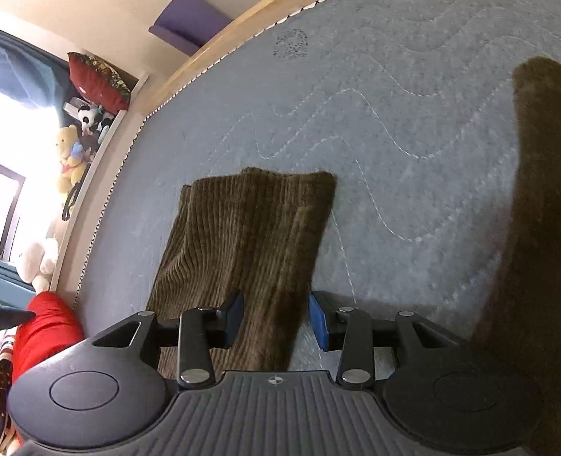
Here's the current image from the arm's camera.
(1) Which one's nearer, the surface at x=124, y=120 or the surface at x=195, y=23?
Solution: the surface at x=195, y=23
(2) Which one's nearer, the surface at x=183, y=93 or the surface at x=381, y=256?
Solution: the surface at x=381, y=256
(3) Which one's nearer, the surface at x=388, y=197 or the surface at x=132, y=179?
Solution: the surface at x=388, y=197
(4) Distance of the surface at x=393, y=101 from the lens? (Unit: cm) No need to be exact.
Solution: 18 cm
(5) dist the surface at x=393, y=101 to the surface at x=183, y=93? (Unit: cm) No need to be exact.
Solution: 70 cm
